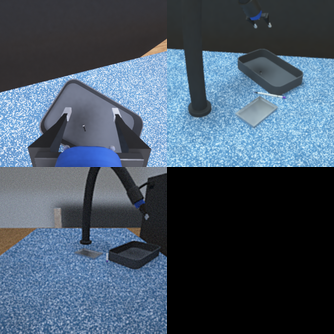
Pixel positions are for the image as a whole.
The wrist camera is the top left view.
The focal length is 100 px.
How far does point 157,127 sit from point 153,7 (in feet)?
1.620

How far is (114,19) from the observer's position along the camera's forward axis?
406 millimetres

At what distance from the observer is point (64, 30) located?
0.392 m

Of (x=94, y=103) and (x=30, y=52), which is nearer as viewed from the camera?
(x=94, y=103)

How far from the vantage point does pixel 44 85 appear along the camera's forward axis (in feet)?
1.208

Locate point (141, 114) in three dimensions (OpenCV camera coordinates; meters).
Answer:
(0.235, 0.127, 0.397)

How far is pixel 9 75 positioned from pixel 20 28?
14.52 inches

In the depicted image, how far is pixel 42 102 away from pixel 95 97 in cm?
18.1

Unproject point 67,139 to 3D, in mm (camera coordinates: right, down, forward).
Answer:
(-51, 179, 336)

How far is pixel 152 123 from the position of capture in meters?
0.395

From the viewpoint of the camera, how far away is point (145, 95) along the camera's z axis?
42.0 cm

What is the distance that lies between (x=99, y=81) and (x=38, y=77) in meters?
0.535

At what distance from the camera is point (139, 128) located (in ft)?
1.115

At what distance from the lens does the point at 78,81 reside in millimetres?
348

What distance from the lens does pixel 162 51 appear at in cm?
151.5
